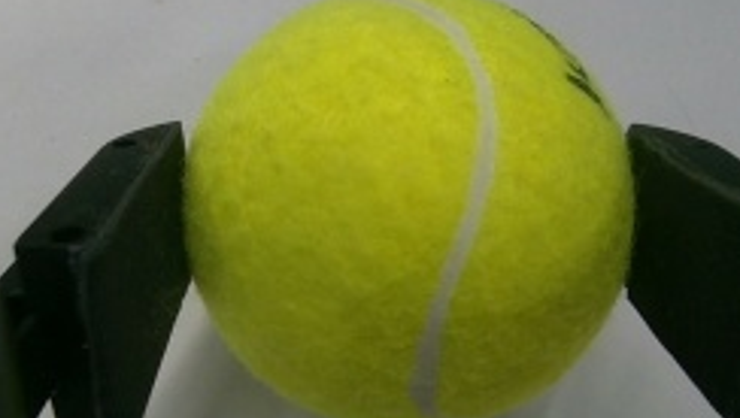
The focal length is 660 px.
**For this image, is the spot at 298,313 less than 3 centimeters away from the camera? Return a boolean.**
False

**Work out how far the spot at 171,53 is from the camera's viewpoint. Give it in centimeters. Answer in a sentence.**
The distance from the camera to the spot at 171,53 is 17 centimeters.

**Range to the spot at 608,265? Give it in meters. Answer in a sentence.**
From the viewpoint of this photo, the spot at 608,265 is 0.08 meters away.

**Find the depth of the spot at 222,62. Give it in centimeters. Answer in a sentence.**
In this image, the depth of the spot at 222,62 is roughly 17 centimeters.

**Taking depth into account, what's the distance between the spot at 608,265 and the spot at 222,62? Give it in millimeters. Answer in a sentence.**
Measured in 3D, the distance from the spot at 608,265 to the spot at 222,62 is 118 millimeters.

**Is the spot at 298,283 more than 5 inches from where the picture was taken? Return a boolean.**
False

